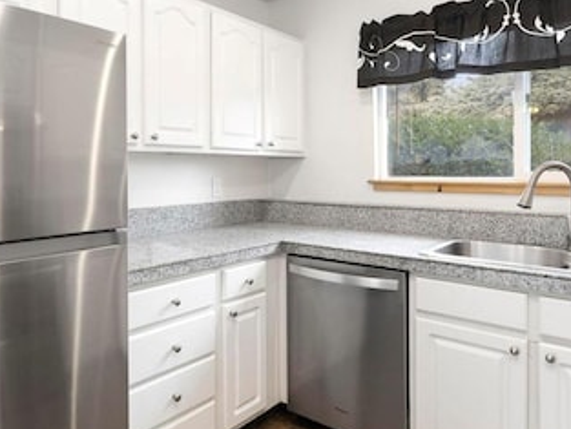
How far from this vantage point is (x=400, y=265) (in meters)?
2.11

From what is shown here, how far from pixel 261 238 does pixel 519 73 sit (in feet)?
4.82

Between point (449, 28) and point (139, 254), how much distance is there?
1.87 m

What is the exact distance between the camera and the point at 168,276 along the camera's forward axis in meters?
1.85

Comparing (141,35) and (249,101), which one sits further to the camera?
(249,101)

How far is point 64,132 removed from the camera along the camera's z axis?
4.20 feet

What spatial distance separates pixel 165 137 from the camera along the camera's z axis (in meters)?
2.16

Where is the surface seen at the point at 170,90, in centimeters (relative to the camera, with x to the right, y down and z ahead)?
(-52, -56, 217)

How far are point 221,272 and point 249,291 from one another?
21 centimetres

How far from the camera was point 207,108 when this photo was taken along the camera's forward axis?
7.79 ft

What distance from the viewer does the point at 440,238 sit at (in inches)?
103

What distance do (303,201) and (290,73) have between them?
0.78m

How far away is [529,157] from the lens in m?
2.51

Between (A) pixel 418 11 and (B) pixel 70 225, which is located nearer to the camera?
(B) pixel 70 225

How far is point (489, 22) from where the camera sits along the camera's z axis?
8.05ft

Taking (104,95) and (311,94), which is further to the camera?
(311,94)

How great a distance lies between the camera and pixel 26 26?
1.18m

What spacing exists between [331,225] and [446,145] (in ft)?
2.52

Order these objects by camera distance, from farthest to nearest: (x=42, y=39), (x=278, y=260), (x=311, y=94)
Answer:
(x=311, y=94), (x=278, y=260), (x=42, y=39)

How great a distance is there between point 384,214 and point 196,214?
103 centimetres

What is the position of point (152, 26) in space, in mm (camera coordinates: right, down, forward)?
(-574, -801, 2057)

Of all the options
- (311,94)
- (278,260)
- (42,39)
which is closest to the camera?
(42,39)

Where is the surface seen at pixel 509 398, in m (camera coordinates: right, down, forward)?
(0.78, 0.65, 1.91)
